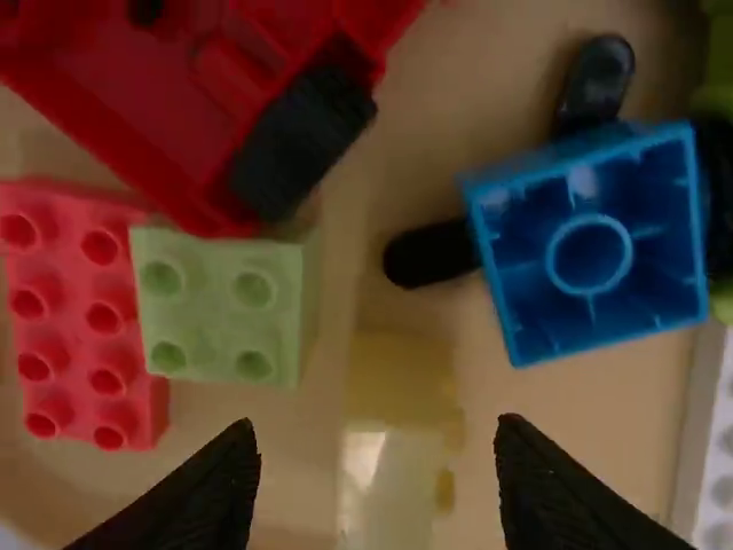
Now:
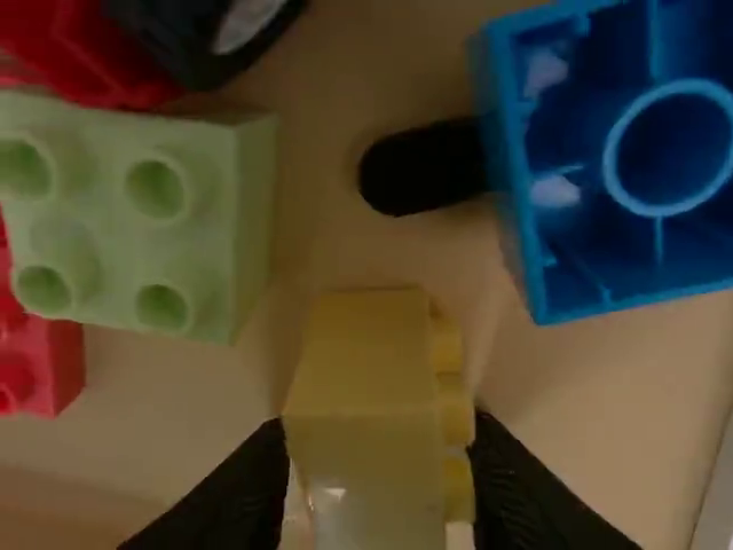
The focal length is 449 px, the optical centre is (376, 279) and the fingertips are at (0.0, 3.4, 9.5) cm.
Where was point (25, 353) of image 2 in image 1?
[134, 402]
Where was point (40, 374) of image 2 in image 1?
[142, 417]
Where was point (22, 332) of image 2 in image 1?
[132, 388]
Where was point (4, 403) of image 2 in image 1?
[116, 440]
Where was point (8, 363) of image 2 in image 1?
[123, 410]
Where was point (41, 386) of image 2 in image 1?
[143, 425]
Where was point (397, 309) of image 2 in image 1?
[414, 354]
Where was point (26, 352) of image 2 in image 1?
[135, 401]
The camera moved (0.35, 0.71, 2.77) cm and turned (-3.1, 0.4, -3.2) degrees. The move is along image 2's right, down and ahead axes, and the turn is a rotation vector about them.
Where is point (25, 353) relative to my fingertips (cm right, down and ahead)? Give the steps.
Same point in image 1: (134, 402)
Lens distortion: small
Without the rotation = (134, 402) rotated by (3.1, -0.4, 3.2) degrees = (127, 363)
Parallax in x = 127 - 25 = 102 px
Pixels from centre = 127 - 376 = -249 px
Depth = (focal length × move right - pixels from centre × move ahead) / parallax = (449 × 0.35 - (-249) × 2.77) / 102 = (157.15 - (-689.73)) / 102 = 846.88 / 102 = 8.3 cm
Right of the camera = (x - centre x) × depth / focal length = (25 - 376) × 8.3 / 449 = -6.5 cm
Down from the camera = (y - centre y) × depth / focal length = (353 - 279) × 8.3 / 449 = 1.4 cm
Offset = (right, down, depth) - fingertips = (-6.5, 1.4, 8.3) - (0.0, 3.4, 9.5) = (-6.5, -2.0, -1.2) cm
Is that point where the fingertips would close? no
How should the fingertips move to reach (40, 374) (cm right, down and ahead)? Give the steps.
Same point in image 1: (142, 417)
Lens distortion: small
Without the rotation = (142, 417) rotated by (3.1, -0.4, 3.2) degrees = (135, 378)
Parallax in x = 135 - 40 = 95 px
Pixels from centre = 135 - 376 = -241 px
Depth = (focal length × move right - pixels from centre × move ahead) / parallax = (449 × 0.35 - (-241) × 2.77) / 95 = (157.15 - (-667.57)) / 95 = 824.72 / 95 = 8.7 cm
Right of the camera = (x - centre x) × depth / focal length = (40 - 376) × 8.7 / 449 = -6.5 cm
Down from the camera = (y - centre y) × depth / focal length = (374 - 279) × 8.7 / 449 = 1.8 cm
Offset = (right, down, depth) - fingertips = (-6.5, 1.8, 8.7) - (0.0, 3.4, 9.5) = (-6.5, -1.6, -0.8) cm
Is that point where the fingertips would close? no
